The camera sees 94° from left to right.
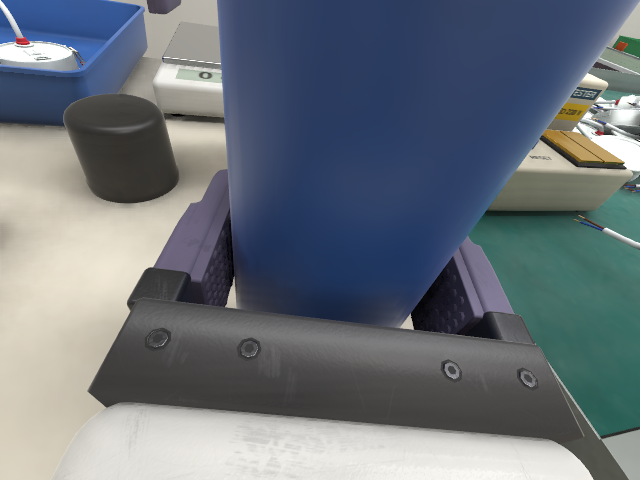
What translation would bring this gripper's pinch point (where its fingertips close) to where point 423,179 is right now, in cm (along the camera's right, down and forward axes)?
(1.2, -0.2, -8.0)

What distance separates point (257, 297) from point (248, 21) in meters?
0.07

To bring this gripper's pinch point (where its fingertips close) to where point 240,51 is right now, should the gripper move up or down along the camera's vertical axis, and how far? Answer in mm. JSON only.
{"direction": "up", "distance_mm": 24}

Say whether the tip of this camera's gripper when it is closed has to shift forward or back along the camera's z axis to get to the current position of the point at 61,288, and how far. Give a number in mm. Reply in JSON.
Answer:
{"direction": "forward", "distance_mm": 64}

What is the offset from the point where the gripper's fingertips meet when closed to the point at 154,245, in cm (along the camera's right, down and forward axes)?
(-13.3, 1.2, 10.1)

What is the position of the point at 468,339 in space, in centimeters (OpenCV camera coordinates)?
(3.5, 2.3, 7.1)

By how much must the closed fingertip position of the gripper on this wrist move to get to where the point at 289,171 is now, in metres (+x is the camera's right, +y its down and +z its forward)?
(-0.011, -0.005, -0.075)

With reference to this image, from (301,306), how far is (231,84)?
0.06 meters

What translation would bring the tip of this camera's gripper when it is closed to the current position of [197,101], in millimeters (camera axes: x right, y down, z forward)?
(-151, -156, 224)

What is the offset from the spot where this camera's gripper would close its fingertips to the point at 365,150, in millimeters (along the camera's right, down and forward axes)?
(2, -6, -83)

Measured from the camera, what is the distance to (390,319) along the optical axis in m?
0.09

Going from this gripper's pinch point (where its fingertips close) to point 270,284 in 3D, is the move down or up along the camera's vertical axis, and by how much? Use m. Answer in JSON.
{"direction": "down", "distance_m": 0.020}

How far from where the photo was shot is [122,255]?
0.22 m

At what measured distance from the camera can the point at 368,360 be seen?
0.06 meters

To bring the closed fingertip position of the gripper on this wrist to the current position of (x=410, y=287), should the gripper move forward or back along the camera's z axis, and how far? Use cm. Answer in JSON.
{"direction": "back", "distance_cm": 5.2}

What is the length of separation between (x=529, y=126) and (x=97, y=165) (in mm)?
279

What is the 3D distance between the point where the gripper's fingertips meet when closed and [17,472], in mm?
179

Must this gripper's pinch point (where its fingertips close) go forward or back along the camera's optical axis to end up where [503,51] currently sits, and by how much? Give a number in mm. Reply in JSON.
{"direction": "back", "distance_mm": 93}

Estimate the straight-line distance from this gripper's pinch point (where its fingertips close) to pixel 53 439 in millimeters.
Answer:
169

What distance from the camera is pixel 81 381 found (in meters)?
0.16
